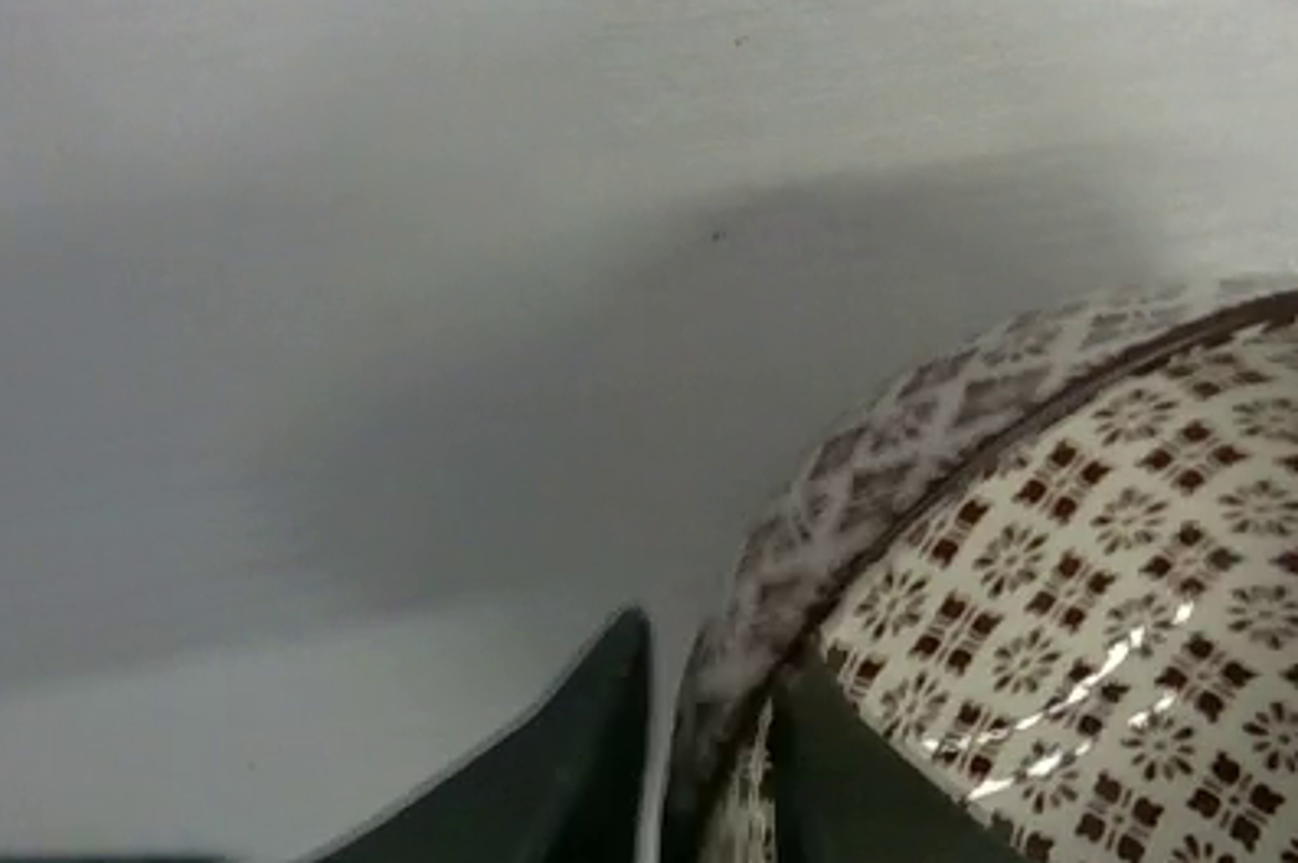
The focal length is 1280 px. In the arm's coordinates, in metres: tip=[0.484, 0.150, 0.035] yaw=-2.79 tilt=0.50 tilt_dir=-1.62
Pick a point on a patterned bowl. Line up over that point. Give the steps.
Patterned bowl: at (1224, 583)
Where the gripper would land: (672, 607)
Offset right in the image ~ 0.071 m
Offset up in the image ~ 0.003 m
Image right, in the arm's axes = (cos(yaw), sin(yaw)) = (cos(-2.79), sin(-2.79)) = (-0.939, -0.344)
Image up, in the arm's axes = (-sin(yaw), cos(yaw)) = (0.344, -0.939)
Move = offset right * image right + offset up * image up = 0.071 * (-0.939, -0.344) + 0.003 * (0.344, -0.939) = (-0.066, -0.027) m
Goal = tip + move = (0.484, 0.150) + (-0.066, -0.027) = (0.418, 0.123) m
Length of the move = sqrt((-0.066)**2 + (-0.027)**2) = 0.071 m
Lined up to begin with (within 0.02 m)? 0.071 >= 0.02, so no
